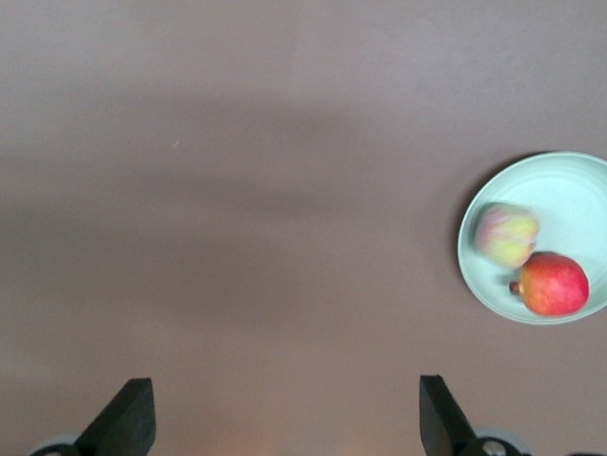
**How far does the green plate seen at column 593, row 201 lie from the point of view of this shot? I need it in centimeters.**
Its depth is about 55.1 centimeters.

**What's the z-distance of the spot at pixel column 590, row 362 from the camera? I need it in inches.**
Roughly 24.4 inches from the viewpoint.

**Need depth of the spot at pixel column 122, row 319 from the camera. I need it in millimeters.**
Close to 707 millimeters.

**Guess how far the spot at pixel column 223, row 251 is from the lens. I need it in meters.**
Close to 0.647 meters.

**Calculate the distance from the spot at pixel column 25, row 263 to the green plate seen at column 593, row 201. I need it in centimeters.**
My estimate is 81.2 centimeters.

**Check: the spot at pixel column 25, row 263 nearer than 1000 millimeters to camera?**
Yep

